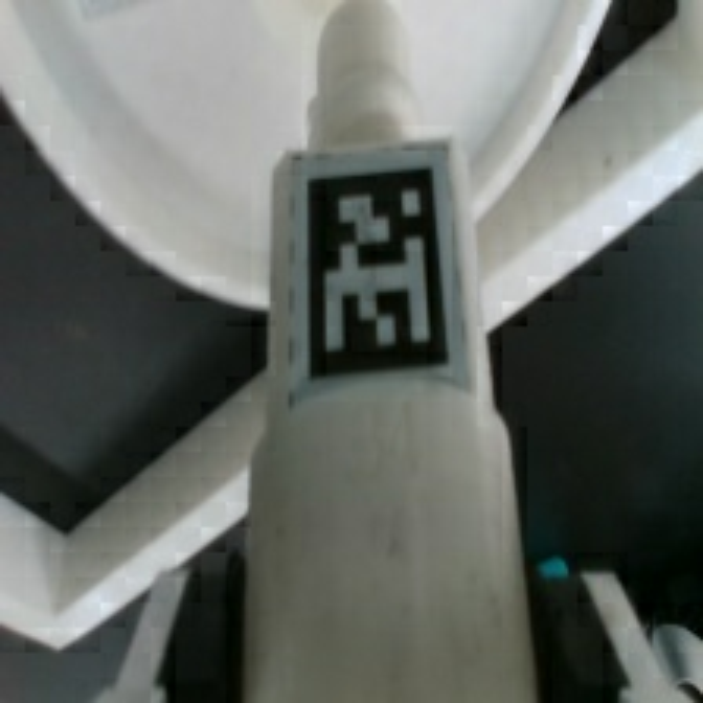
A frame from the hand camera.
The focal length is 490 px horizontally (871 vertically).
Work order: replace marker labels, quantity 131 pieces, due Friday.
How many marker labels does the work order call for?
The work order calls for 131 pieces.

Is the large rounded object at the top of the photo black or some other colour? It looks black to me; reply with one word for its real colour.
White

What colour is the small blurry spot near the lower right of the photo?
Teal blue

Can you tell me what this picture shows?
A pale shaft-like part with a square-patterned marker on it points towards a large round white object, with angled white bars over a dark background.

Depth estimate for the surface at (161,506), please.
0.272 metres

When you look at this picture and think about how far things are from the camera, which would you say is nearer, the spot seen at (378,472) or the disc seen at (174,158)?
the spot seen at (378,472)

